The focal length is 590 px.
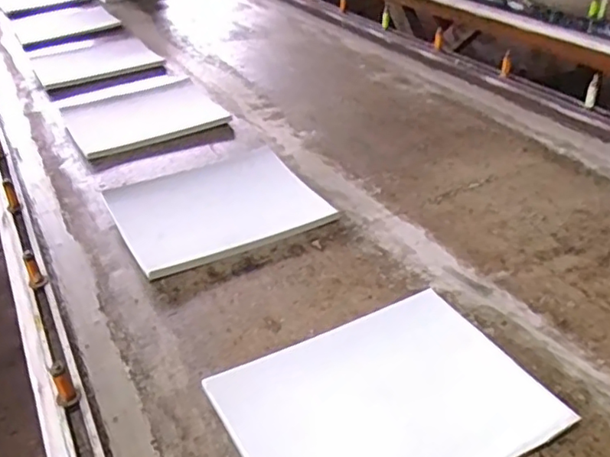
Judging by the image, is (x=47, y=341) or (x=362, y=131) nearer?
(x=47, y=341)

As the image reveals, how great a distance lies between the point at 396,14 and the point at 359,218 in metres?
1.44

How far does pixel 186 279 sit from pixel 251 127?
439 millimetres

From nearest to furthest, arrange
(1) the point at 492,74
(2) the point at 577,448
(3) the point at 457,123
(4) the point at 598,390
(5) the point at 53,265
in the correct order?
(2) the point at 577,448 → (4) the point at 598,390 → (5) the point at 53,265 → (3) the point at 457,123 → (1) the point at 492,74

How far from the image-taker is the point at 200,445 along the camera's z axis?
1.743 feet

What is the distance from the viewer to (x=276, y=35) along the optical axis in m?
1.62

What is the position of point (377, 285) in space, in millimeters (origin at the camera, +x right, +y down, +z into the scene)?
(86, 68, 709)

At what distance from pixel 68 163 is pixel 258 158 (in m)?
0.33

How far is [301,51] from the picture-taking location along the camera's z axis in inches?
57.57

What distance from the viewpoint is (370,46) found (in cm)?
145.5

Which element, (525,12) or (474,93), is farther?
(525,12)

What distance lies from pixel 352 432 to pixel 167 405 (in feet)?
0.60

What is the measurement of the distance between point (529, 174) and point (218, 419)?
0.62m

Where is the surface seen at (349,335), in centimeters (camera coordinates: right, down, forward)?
(4.6, 11.1, 61.9)

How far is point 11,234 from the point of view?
2.611ft

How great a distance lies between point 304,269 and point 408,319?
6.32 inches

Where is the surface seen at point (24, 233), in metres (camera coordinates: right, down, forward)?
(-0.385, 0.007, 0.788)

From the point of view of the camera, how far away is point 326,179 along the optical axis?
2.995 feet

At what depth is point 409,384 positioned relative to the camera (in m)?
0.56

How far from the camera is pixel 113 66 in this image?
4.526ft

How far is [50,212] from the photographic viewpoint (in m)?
0.86

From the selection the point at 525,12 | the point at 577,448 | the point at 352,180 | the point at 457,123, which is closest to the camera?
the point at 577,448
